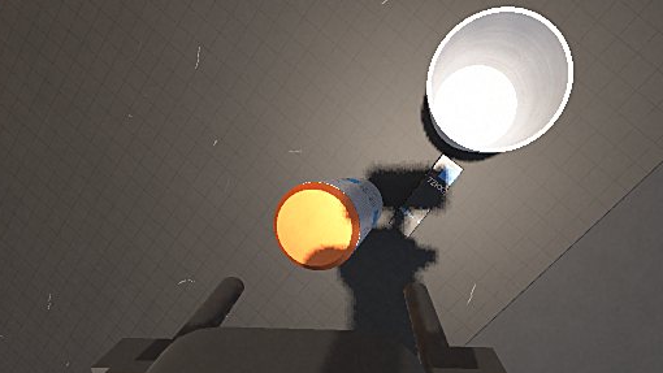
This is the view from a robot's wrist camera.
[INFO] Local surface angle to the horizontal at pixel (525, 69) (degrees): 85
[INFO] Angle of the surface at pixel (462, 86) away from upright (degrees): 90
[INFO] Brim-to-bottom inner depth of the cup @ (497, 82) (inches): 3.2
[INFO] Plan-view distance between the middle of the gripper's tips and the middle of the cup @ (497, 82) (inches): 5.4
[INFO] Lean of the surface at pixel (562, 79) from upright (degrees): 3
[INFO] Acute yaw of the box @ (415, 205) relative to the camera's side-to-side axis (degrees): 54
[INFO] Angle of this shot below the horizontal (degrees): 75
